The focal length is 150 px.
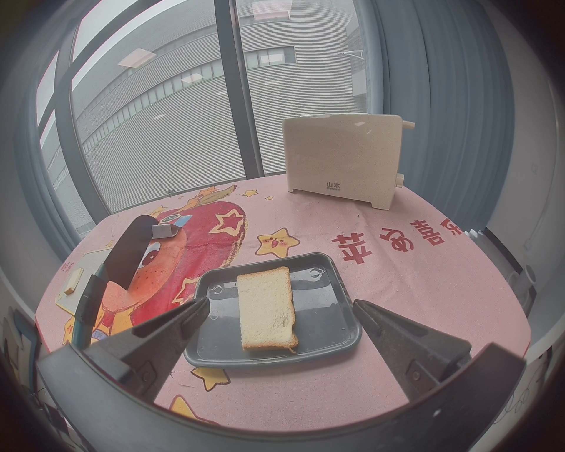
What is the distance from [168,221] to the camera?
1.046 ft

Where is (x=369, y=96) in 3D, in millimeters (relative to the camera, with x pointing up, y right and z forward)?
(519, 345, 441)

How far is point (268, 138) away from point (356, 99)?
504mm

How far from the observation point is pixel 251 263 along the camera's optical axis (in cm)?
17.3

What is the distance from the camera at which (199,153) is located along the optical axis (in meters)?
0.76

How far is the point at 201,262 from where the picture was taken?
200 millimetres

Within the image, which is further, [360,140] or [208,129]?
[208,129]

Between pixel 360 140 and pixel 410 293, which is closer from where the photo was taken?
pixel 410 293

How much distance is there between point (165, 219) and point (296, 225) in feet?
1.08

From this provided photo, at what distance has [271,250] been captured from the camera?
0.674 ft

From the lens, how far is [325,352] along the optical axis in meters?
0.09

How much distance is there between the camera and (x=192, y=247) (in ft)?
0.75

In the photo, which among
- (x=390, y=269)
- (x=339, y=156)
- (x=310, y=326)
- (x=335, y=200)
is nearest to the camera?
(x=310, y=326)

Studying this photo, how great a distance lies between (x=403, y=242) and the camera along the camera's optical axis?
7.17 inches

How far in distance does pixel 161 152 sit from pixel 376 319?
3.740 feet

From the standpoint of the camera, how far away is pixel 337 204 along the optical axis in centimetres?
27.9

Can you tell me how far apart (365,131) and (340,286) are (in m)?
0.22

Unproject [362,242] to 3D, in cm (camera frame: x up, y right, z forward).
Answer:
(-2.2, 10.7, 19.3)

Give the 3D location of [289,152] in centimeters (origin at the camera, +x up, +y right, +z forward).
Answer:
(14.8, 1.4, 28.7)

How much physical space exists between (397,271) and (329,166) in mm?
199

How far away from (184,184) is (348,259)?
3.401 feet

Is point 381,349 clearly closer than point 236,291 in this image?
Yes

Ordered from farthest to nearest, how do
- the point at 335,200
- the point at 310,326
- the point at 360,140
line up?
the point at 335,200 → the point at 360,140 → the point at 310,326
